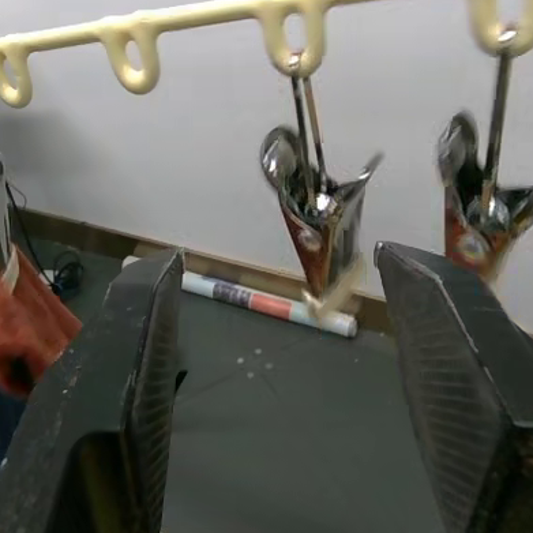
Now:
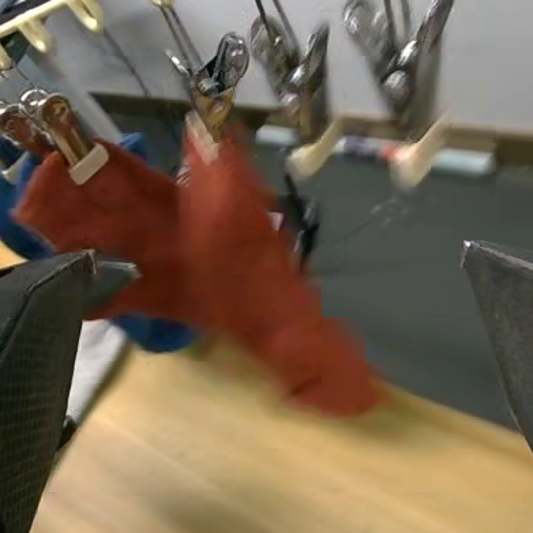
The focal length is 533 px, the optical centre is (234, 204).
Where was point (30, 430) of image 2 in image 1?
on the gripper
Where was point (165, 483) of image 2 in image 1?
out of view
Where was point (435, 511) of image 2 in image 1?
out of view
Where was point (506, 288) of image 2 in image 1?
on the gripper
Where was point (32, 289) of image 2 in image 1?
on the gripper
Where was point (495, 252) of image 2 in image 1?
on the gripper
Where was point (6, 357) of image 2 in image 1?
on the gripper
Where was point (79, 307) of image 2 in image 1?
on the gripper
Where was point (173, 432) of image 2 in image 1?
out of view
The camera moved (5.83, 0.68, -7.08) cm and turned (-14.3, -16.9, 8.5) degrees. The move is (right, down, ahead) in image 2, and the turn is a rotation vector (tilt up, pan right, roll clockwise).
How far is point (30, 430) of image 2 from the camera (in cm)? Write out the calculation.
Same point in image 1: it moves with the camera, so can't triangulate
Estimated depth ~ 7.3 cm
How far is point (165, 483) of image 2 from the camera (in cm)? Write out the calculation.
Same point in image 1: out of view, so can't triangulate
Estimated depth ~ 33.7 cm
